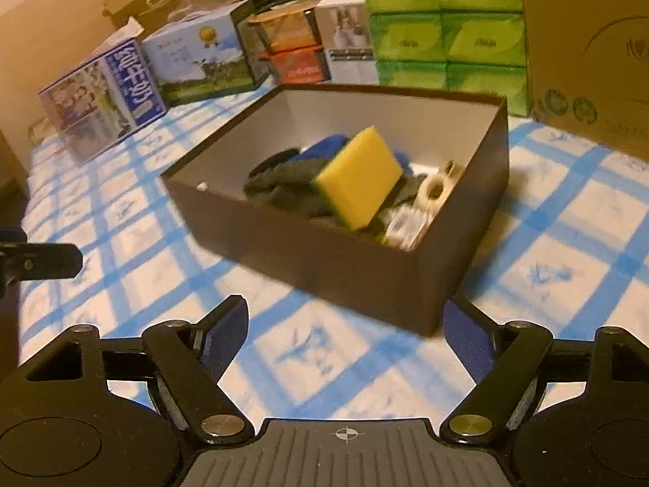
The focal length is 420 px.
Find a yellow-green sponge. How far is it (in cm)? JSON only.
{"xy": [358, 179], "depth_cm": 45.8}
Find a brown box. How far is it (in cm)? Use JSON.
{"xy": [404, 289], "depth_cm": 32.4}
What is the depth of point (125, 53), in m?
0.88
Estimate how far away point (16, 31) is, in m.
1.19
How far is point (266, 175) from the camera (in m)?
0.46
